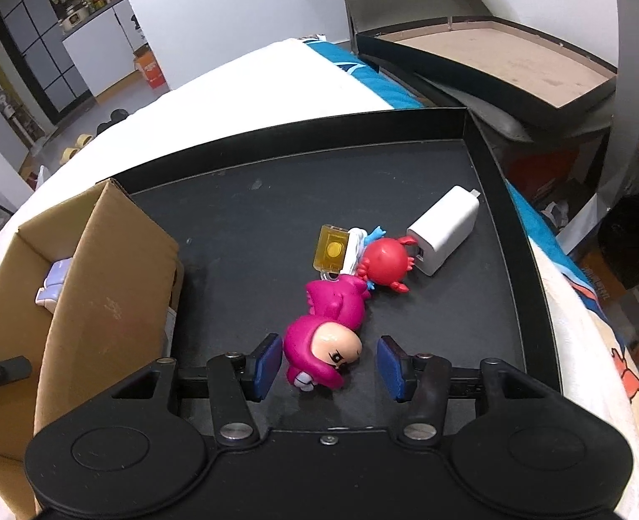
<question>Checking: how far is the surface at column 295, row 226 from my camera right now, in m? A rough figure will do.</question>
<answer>The surface at column 295, row 226 sits about 0.23 m away.</answer>
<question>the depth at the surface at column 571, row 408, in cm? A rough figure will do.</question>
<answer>About 5 cm from the camera.</answer>
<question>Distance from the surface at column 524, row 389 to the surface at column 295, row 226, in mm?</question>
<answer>About 187 mm.</answer>
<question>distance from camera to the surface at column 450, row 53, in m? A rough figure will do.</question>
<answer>Approximately 0.39 m.</answer>
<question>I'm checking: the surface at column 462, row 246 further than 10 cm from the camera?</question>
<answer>yes</answer>
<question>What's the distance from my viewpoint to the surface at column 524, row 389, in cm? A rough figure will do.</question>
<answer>Close to 7 cm.</answer>
